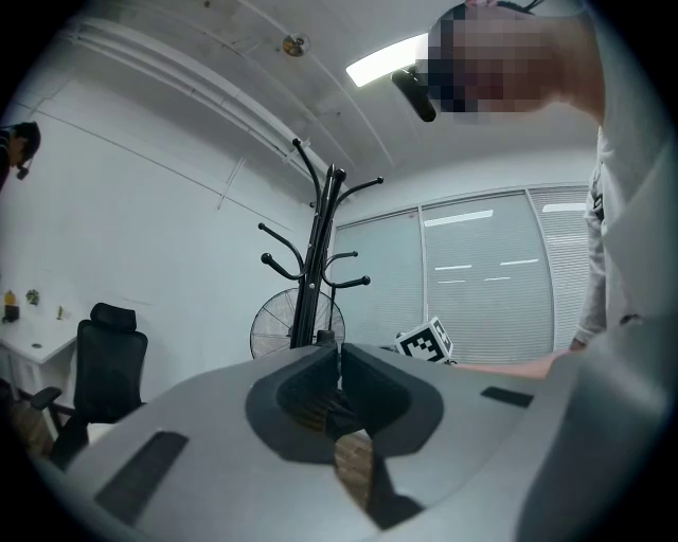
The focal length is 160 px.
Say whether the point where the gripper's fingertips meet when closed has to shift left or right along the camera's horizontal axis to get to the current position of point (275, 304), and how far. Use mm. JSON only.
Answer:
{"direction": "left", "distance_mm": 458}

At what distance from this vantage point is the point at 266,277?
1532 millimetres

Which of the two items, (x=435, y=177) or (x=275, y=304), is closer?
(x=275, y=304)

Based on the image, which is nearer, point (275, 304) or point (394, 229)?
point (275, 304)

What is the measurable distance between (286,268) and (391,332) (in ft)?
4.17

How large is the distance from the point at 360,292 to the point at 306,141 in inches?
61.32

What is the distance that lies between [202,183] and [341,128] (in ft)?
5.96

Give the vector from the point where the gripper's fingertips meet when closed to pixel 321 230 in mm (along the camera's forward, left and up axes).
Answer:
(284, 51, 151)

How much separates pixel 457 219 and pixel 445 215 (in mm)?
117

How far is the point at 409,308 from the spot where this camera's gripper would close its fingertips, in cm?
134.9

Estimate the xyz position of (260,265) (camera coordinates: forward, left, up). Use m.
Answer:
(1.489, 0.777, 0.034)

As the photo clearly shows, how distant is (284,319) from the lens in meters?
1.13

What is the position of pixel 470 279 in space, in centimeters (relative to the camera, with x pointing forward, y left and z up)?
(104.7, -104.5, -9.0)

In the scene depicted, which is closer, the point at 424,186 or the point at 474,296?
the point at 474,296

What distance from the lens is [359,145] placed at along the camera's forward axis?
1.98 meters

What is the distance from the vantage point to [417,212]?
1465mm

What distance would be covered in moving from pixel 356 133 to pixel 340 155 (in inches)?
15.03

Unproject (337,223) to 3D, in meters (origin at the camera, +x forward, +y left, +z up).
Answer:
(2.073, 0.014, 0.597)

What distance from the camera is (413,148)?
5.555 feet

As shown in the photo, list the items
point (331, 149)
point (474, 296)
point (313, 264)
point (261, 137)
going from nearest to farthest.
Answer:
1. point (313, 264)
2. point (474, 296)
3. point (261, 137)
4. point (331, 149)

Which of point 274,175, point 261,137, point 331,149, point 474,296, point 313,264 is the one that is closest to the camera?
point 313,264

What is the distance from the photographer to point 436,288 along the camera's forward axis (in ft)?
3.90

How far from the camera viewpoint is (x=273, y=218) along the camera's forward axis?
5.447ft

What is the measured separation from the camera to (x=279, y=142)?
1.24 m

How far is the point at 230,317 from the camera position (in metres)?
1.20

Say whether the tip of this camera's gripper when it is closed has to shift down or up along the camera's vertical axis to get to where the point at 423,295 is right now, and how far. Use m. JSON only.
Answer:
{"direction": "down", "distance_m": 0.177}

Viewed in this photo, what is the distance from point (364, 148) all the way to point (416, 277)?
6.584 ft
